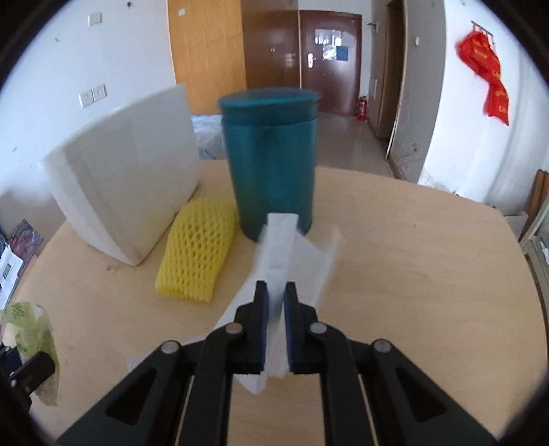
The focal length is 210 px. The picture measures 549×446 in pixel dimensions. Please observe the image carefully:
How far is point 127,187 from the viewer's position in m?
0.167

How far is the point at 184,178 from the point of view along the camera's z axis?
10.18 inches

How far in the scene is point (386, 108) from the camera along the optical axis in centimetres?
199.1

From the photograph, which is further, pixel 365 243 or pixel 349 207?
pixel 349 207

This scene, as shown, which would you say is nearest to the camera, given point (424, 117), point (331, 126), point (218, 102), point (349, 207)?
point (218, 102)

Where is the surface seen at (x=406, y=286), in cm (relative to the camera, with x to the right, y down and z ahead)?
(13.0, 5.2, 17.4)

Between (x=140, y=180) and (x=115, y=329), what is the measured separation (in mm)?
156

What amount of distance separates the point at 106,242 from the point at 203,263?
0.411 feet

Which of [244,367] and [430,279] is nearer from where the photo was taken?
[244,367]

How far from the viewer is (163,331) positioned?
0.501 feet

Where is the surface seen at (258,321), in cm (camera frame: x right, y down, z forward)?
(-0.7, 3.7, 8.3)

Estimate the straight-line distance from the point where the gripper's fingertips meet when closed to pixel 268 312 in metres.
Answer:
0.028

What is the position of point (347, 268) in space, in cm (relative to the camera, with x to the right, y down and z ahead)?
(7.0, 3.4, 19.4)

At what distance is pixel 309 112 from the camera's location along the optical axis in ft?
0.453

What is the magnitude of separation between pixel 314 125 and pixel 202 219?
138mm

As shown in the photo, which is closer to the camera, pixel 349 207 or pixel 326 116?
pixel 349 207

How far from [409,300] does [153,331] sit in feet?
0.783

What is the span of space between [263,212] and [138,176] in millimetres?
137

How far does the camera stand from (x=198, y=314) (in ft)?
0.548

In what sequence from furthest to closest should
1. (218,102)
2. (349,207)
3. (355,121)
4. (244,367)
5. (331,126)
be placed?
(355,121), (331,126), (349,207), (218,102), (244,367)

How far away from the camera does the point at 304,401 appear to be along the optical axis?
4.49 inches

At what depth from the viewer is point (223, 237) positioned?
7.90 inches

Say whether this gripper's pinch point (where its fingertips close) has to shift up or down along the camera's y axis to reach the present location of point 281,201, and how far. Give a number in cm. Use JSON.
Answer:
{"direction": "up", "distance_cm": 6.5}

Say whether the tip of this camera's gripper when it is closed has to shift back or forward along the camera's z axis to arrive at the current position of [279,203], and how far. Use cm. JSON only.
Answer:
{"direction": "forward", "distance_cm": 5.6}

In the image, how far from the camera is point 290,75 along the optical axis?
7.188 ft

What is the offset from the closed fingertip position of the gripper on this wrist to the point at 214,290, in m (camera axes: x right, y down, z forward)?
(-0.057, 0.016, 0.055)

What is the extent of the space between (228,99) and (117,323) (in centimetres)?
23.1
